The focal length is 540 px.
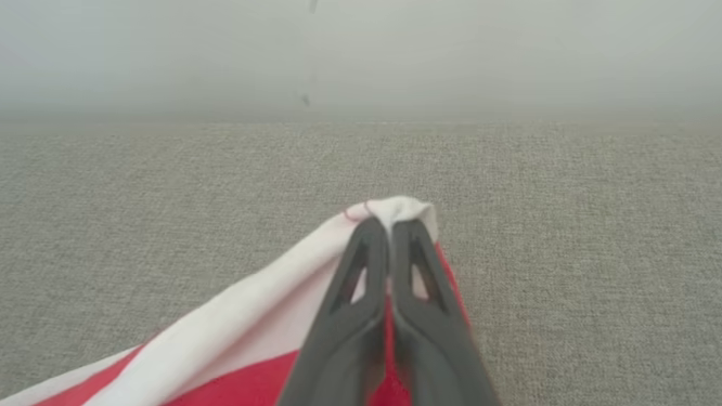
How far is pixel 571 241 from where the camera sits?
0.690 ft

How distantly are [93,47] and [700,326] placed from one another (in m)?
0.46

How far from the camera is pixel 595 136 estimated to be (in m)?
0.26

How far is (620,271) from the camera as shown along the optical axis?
0.20 m

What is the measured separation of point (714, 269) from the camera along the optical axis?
0.626 feet

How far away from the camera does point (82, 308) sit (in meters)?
0.23

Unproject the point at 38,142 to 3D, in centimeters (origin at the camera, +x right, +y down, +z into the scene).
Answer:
(-18.8, -3.6, 32.5)

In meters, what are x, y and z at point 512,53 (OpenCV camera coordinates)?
(0.110, -0.109, 0.376)

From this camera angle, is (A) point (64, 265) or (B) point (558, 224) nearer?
(B) point (558, 224)

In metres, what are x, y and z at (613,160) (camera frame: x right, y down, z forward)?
(0.121, -0.021, 0.245)

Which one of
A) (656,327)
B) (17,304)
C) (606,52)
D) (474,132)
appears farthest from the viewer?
(606,52)

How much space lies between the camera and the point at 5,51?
0.46 m

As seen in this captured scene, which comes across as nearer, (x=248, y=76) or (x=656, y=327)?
(x=656, y=327)

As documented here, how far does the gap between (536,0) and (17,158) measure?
33.0 cm

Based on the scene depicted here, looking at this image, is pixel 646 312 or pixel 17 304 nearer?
pixel 646 312

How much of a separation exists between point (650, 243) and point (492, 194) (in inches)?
2.74

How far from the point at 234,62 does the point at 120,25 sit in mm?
87

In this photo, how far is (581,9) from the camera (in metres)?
0.34

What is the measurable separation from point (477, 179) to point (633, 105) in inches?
8.55

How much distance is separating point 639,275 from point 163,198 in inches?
8.67

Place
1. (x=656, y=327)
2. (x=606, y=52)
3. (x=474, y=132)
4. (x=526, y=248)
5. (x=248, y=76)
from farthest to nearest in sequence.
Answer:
(x=248, y=76), (x=606, y=52), (x=474, y=132), (x=526, y=248), (x=656, y=327)

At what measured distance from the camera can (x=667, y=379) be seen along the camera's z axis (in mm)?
165

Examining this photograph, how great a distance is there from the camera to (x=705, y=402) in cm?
15.8
